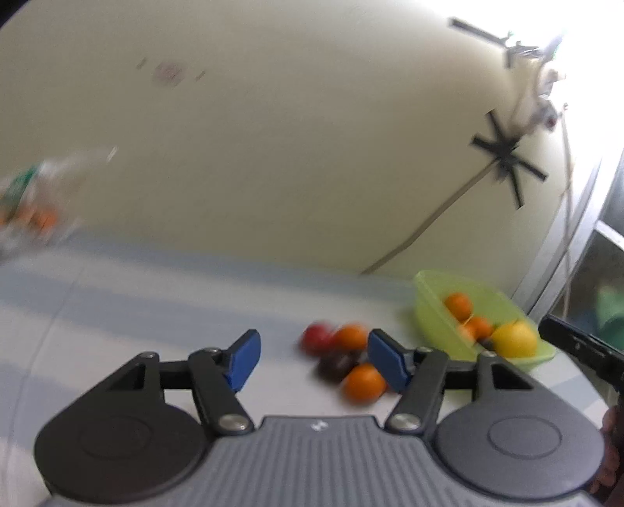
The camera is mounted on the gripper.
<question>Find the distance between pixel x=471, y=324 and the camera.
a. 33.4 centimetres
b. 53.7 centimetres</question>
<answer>a. 33.4 centimetres</answer>
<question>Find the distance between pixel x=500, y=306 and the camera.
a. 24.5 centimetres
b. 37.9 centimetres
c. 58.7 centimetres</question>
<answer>b. 37.9 centimetres</answer>
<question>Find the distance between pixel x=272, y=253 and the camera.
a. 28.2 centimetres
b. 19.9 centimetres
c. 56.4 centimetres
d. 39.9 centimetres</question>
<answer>d. 39.9 centimetres</answer>
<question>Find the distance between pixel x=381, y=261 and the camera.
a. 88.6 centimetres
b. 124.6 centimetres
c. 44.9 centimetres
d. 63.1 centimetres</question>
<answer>c. 44.9 centimetres</answer>
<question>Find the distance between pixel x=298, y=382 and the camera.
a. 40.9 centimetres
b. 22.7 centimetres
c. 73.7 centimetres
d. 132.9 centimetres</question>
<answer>b. 22.7 centimetres</answer>
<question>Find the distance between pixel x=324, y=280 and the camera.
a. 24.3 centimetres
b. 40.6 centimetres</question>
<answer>b. 40.6 centimetres</answer>
